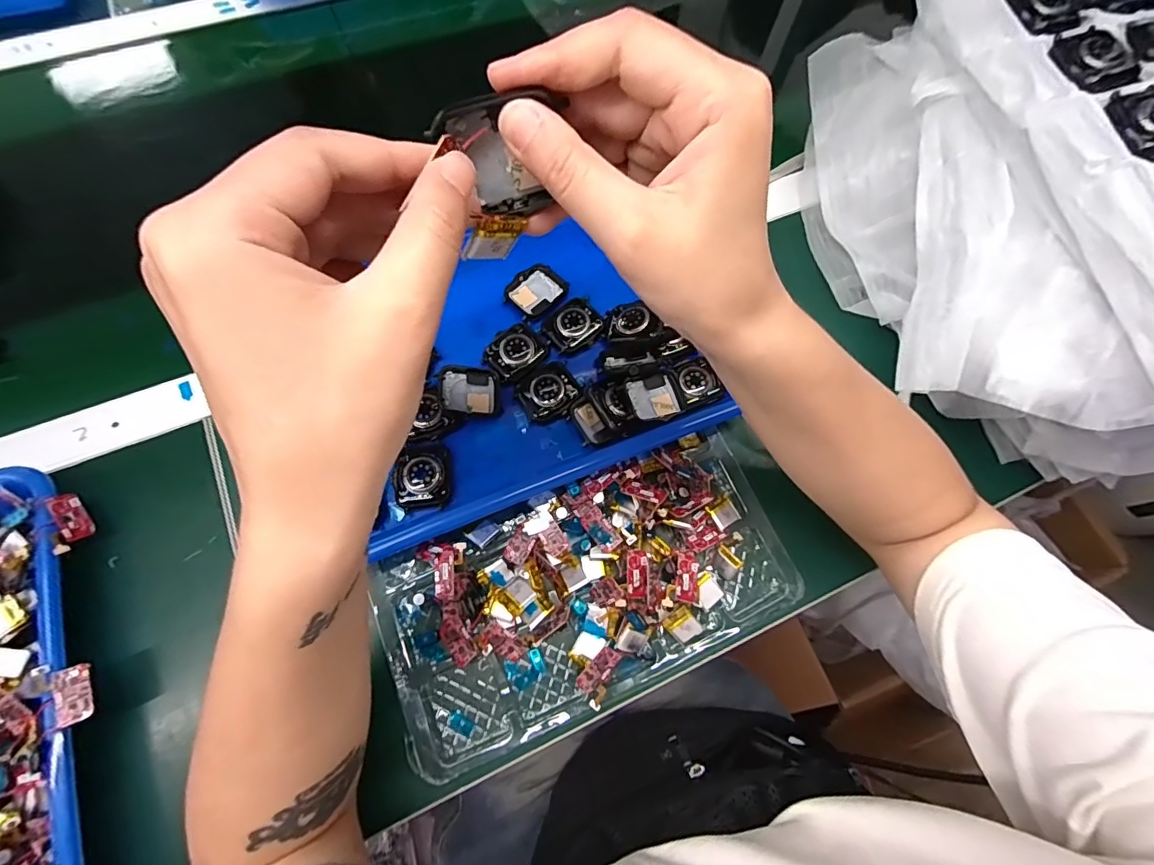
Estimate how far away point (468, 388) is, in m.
0.338
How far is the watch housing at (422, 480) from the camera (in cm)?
32.6
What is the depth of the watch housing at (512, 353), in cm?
36.0
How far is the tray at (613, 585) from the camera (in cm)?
32.1
